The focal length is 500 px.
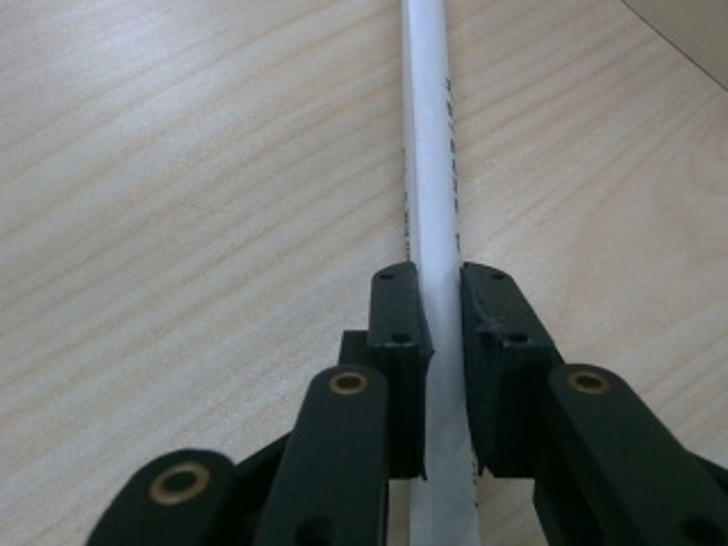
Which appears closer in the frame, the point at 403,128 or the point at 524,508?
the point at 524,508

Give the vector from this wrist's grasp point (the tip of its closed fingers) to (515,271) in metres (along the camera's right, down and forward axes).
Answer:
(0.019, -0.008, 0.006)

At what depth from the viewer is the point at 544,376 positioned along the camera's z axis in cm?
7.1

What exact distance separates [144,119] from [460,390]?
0.115 m

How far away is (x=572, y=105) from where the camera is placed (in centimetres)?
13.7

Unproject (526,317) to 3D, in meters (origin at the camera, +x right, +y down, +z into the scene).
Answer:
(0.026, 0.007, 0.077)

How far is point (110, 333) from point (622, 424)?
10.8cm

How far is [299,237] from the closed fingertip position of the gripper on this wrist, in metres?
0.040

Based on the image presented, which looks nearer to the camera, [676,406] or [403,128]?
[676,406]

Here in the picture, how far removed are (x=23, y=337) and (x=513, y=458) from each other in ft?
0.365

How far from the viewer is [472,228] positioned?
0.123m

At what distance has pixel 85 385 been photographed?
0.374 ft

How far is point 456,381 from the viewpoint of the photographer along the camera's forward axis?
9.0cm

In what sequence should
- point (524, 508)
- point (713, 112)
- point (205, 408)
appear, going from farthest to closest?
point (713, 112) > point (205, 408) > point (524, 508)

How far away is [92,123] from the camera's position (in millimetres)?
143

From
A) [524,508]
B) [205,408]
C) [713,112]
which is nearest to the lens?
[524,508]

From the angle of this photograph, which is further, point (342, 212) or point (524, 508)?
point (342, 212)

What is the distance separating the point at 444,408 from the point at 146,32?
14.3cm

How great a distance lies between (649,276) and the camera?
4.57 inches

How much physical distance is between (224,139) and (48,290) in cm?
5.7

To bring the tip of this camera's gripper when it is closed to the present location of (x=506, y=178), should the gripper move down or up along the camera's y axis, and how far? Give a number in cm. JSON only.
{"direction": "up", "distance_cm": 3.3}

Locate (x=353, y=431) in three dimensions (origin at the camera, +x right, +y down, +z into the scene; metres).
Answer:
(-0.001, 0.019, 0.061)

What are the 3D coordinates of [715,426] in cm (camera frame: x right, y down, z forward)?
(7.7, 3.4, 10.2)

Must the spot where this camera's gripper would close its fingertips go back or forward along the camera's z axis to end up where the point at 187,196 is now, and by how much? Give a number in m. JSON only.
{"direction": "forward", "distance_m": 0.019}

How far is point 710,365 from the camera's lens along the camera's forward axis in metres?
0.107

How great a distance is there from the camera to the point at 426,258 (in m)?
0.097

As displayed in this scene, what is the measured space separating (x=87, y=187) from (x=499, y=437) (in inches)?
4.73
